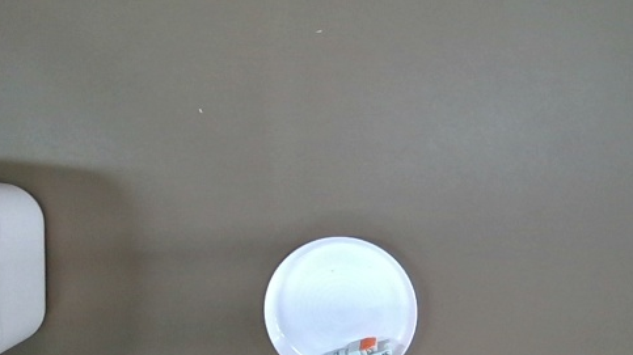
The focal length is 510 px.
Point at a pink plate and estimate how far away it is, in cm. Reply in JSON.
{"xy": [336, 282], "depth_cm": 62.1}
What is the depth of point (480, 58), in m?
0.583
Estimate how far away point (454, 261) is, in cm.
61.7
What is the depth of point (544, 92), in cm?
58.6
